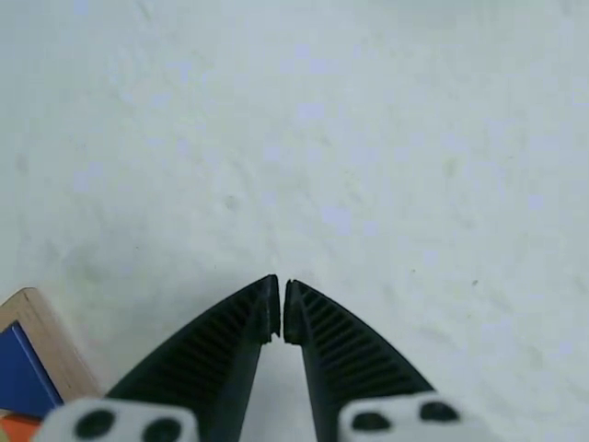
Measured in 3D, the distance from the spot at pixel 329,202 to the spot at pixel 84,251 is 11.3 centimeters.
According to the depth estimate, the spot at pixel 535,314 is 14.9 centimeters from the camera.
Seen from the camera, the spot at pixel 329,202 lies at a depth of 16.9 centimeters.
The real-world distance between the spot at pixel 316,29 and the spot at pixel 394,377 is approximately 14.8 centimeters.
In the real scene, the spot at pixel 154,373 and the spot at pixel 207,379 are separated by 1.1 centimeters, point to point.
